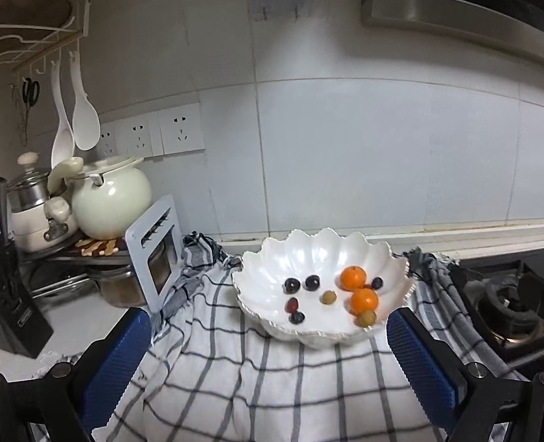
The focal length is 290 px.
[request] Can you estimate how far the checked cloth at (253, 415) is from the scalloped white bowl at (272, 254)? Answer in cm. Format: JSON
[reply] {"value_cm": 29.9}
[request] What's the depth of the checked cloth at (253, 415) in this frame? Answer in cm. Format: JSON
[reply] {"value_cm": 28.1}
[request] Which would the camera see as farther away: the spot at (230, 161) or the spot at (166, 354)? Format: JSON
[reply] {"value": "spot at (230, 161)"}
